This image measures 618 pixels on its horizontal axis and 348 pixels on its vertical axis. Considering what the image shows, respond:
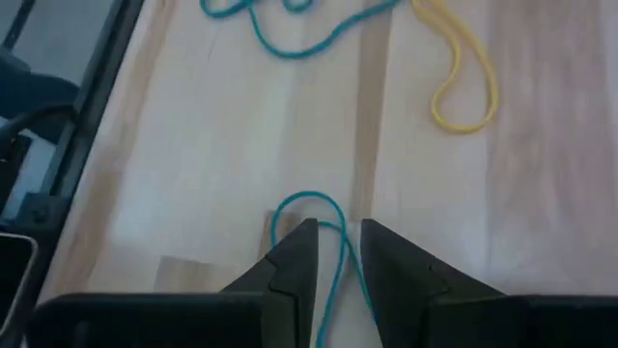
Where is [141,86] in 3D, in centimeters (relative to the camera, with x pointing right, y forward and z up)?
(-9.0, 16.6, 4.8)

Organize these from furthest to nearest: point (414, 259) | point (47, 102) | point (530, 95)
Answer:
point (47, 102) > point (530, 95) > point (414, 259)

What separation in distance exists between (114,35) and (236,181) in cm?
12.2

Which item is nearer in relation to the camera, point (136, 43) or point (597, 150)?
point (597, 150)

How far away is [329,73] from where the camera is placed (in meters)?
0.151

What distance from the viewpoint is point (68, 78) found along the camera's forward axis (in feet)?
0.577

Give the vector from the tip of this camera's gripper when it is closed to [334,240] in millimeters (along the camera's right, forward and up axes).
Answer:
(-1, 19, -7)

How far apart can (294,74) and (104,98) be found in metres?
0.105

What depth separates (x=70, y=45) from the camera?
0.183 m

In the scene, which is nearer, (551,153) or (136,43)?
(551,153)

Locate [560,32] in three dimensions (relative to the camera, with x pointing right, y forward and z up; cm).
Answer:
(11.1, 13.9, 6.4)

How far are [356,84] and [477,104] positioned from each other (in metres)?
0.053

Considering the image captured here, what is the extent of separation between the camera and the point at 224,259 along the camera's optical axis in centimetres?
13.3

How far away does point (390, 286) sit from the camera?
0.255 feet

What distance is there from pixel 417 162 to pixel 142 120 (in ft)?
0.446

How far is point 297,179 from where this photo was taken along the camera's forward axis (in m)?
0.138

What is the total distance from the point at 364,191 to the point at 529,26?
0.108 metres

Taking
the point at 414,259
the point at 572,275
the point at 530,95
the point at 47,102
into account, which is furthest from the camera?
the point at 47,102

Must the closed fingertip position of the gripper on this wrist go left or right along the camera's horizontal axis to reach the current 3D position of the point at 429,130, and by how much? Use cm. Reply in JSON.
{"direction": "right", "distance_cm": 4.0}

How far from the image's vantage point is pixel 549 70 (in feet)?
0.443

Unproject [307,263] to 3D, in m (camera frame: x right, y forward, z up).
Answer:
(-0.001, 0.073, -0.020)

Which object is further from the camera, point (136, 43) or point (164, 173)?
point (136, 43)

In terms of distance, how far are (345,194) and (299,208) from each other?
20 mm

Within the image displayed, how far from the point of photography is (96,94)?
0.558ft

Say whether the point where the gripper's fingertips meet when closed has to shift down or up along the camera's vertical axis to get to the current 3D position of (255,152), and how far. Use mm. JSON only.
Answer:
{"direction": "up", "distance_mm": 30}

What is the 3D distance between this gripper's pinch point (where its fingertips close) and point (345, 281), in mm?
27

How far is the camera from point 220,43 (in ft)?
0.546
